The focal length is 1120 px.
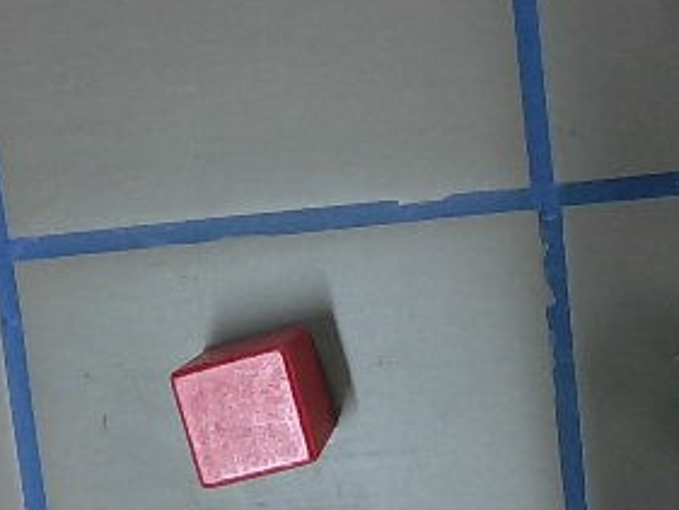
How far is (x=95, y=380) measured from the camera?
19.90 inches

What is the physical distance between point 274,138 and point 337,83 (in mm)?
36

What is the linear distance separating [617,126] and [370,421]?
0.165 metres

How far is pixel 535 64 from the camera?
464 mm

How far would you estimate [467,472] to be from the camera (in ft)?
1.594

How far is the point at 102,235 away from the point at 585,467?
0.233m

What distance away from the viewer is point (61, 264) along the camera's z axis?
50.2cm

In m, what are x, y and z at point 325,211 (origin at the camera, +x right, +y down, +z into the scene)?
(-0.006, -0.019, 0.483)

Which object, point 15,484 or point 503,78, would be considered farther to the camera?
point 15,484

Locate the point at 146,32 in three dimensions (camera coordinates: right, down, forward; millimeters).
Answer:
(-82, -94, 486)

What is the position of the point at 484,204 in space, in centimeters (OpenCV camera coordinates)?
(6.2, -2.2, 47.3)

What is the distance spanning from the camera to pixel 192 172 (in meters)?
0.490

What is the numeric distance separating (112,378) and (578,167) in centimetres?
22.4

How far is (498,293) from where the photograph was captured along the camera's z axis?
476 millimetres

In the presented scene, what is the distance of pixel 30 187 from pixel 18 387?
0.294 feet

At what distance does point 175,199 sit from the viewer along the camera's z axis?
1.614 ft

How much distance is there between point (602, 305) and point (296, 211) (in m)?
0.137

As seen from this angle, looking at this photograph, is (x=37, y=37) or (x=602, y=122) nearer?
(x=602, y=122)

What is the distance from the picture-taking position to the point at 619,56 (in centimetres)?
45.9

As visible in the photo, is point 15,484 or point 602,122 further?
point 15,484

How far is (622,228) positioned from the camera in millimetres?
466
